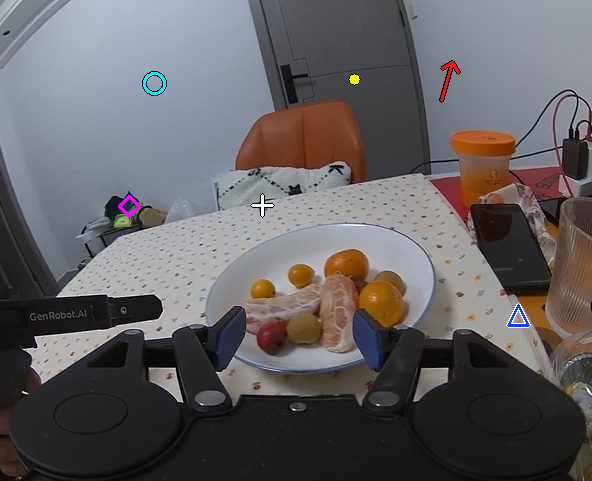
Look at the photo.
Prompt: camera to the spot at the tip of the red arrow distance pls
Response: 1.031 m.

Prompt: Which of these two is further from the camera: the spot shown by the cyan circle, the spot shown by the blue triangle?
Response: The spot shown by the cyan circle.

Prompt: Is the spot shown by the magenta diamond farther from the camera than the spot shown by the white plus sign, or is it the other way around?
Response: The spot shown by the magenta diamond.

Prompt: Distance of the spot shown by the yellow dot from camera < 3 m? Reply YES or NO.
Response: YES.

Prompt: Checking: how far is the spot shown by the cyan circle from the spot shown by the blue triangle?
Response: 2.040 m.

